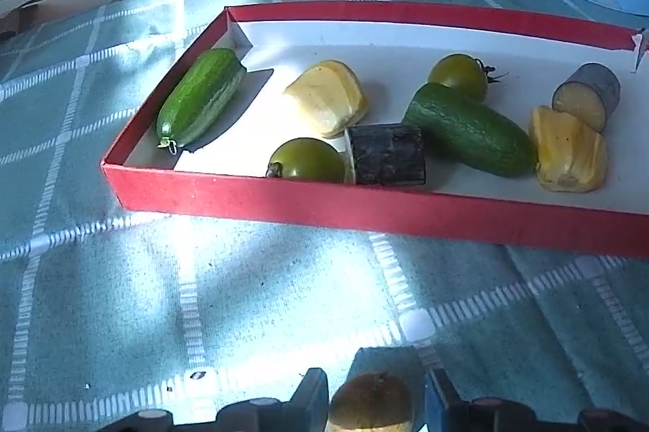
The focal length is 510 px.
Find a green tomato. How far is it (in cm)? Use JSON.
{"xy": [302, 157], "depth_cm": 22.2}
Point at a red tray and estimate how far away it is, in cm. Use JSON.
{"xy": [393, 56], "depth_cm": 33.2}
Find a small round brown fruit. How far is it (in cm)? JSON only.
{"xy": [370, 420], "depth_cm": 13.9}
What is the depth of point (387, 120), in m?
0.286
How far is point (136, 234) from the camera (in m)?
0.236
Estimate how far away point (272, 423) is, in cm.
9.7
